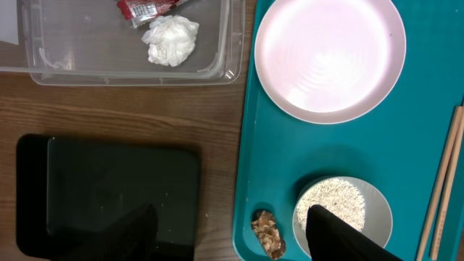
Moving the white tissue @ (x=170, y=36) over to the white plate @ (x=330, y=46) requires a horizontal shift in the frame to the right.
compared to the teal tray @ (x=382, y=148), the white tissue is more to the left in this shot.
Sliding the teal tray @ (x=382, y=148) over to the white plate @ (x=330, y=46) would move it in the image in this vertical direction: up.
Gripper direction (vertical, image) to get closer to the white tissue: up.
